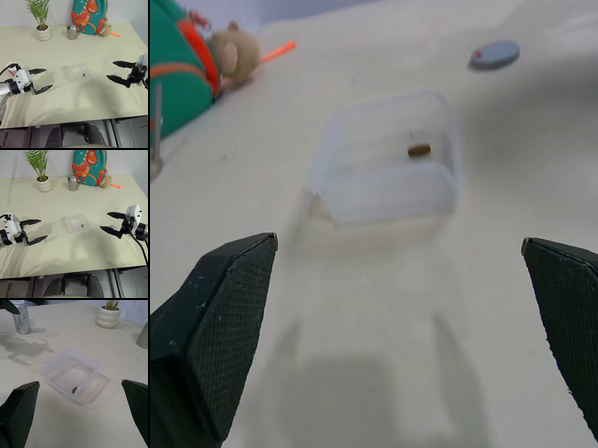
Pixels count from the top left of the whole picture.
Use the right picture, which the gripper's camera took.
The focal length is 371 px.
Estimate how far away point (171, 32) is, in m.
0.485
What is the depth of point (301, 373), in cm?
20.4
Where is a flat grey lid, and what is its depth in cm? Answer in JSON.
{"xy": [495, 55], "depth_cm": 41.3}
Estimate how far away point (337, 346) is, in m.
0.210
